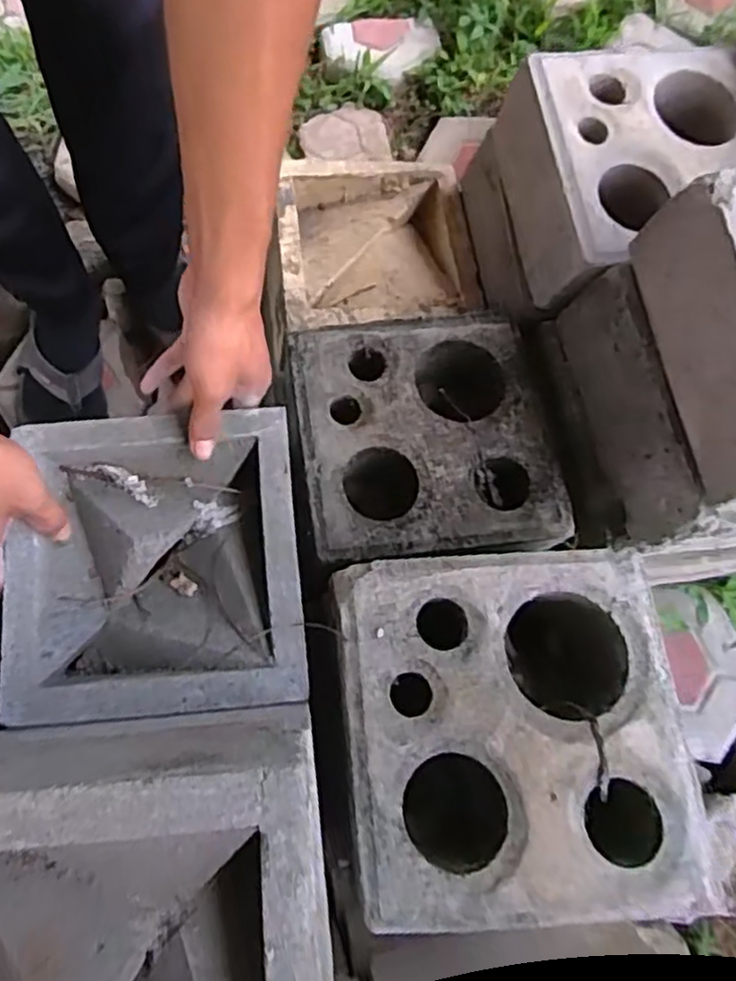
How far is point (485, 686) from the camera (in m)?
0.41
